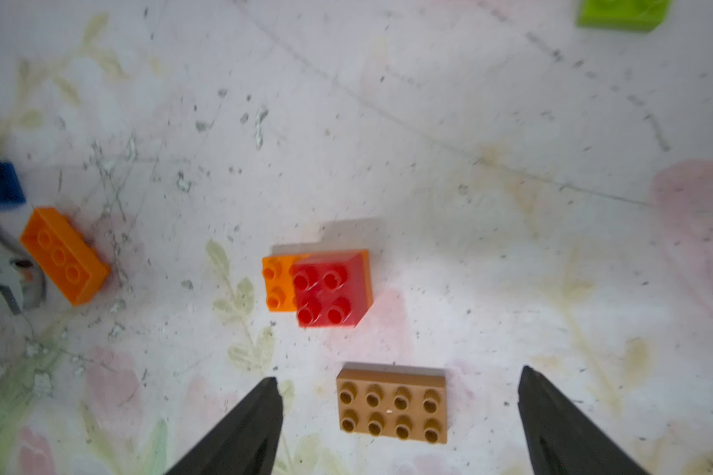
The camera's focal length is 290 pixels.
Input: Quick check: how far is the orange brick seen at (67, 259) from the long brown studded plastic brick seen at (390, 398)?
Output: 24 centimetres
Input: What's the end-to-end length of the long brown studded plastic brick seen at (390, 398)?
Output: 6 centimetres
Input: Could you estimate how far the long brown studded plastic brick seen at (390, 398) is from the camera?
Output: 16 centimetres
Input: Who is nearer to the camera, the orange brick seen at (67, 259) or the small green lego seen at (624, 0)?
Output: the small green lego
